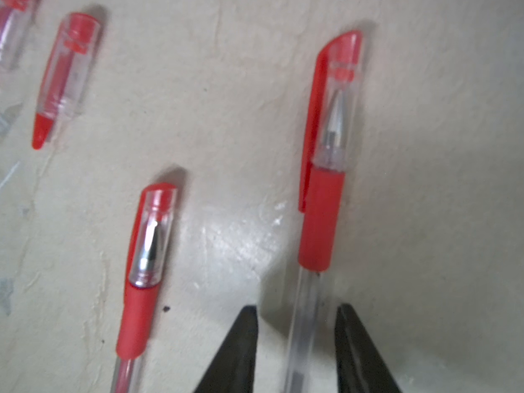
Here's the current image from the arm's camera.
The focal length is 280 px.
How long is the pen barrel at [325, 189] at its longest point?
about 30 mm
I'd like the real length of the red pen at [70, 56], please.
about 50 mm
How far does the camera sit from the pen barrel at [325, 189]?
about 86 mm
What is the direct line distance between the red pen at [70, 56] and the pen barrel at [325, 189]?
about 96 mm
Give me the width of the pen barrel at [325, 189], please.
about 10 mm
